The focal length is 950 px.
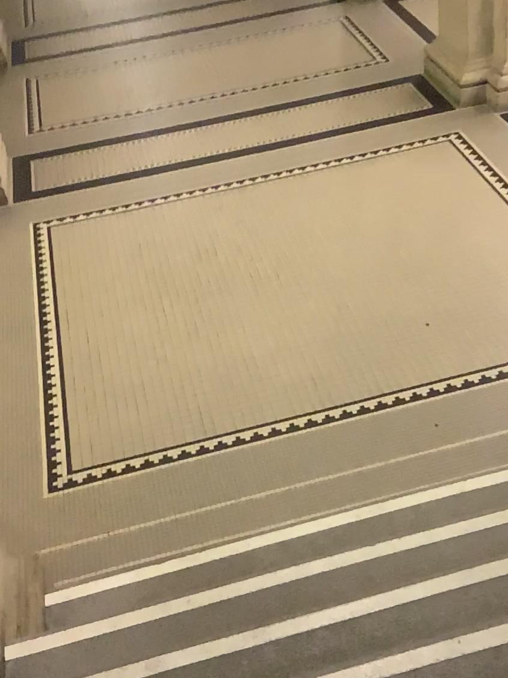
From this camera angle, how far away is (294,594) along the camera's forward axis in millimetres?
2909

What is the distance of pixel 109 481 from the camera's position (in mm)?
3967

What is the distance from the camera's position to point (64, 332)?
4865 mm

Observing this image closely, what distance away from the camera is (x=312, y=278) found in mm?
4976

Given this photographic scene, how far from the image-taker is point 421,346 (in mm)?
4386

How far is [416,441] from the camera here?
154 inches

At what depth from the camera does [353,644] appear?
255 centimetres

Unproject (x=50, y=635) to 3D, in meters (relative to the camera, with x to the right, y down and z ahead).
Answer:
(-0.63, 0.92, 2.98)

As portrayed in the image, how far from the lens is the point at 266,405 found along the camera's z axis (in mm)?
4206

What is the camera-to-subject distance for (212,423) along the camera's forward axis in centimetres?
416
